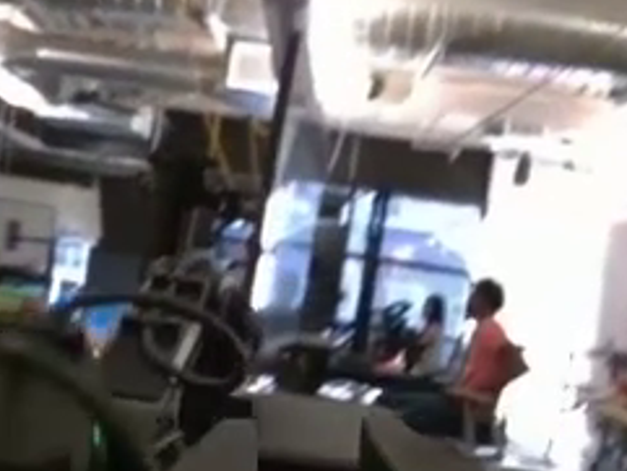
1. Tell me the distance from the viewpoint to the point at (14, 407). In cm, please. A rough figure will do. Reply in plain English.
Around 26 cm.
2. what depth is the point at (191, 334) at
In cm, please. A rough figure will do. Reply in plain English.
Maybe 47 cm.
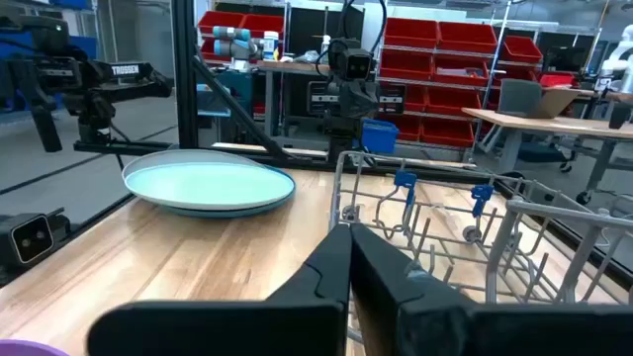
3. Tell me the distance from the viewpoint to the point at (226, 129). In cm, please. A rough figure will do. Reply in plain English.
Around 277 cm.
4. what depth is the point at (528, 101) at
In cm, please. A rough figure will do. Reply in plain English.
Maybe 287 cm.
